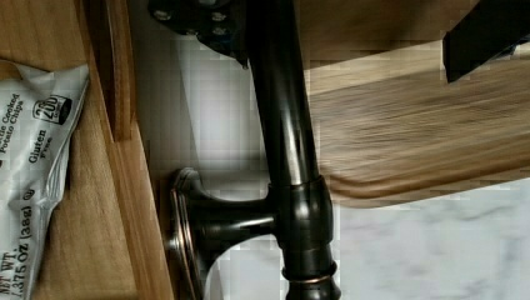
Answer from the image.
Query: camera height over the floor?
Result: 9.4 in
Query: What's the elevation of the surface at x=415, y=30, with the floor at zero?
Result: 0.6 in
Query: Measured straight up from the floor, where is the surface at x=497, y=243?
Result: 0.0 in
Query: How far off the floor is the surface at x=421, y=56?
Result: 0.6 in
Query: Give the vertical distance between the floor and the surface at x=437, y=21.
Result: 0.6 in
